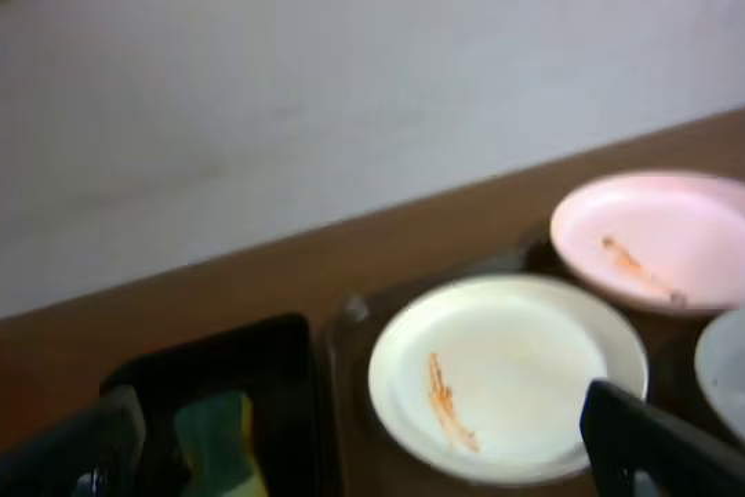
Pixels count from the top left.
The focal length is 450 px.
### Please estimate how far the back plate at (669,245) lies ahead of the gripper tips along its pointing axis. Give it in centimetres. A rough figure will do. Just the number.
29

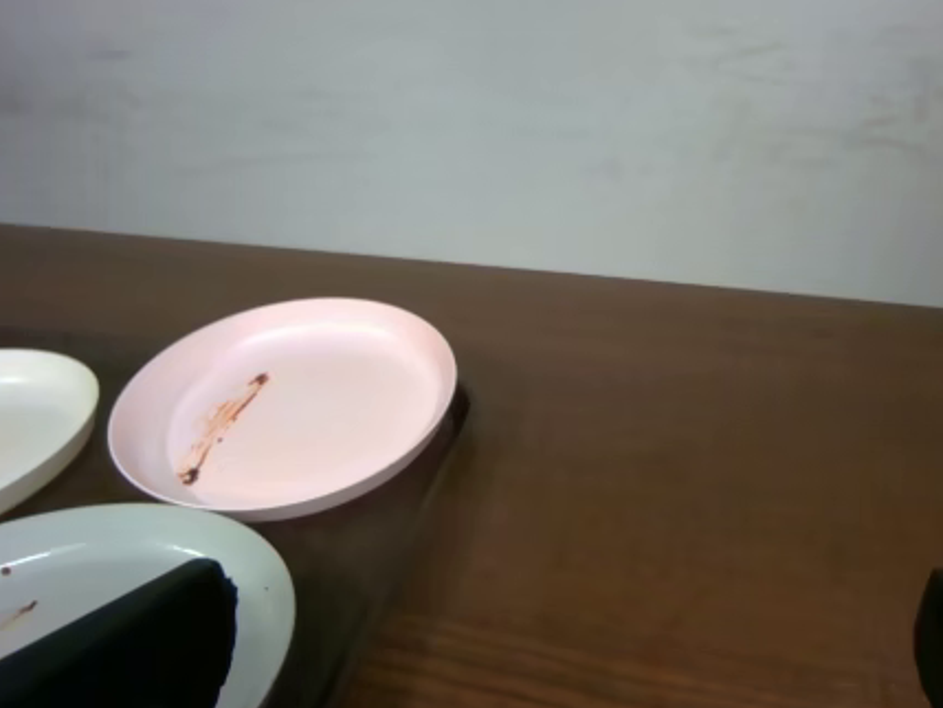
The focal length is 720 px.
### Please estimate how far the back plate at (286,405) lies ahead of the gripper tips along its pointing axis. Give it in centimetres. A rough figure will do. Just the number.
30

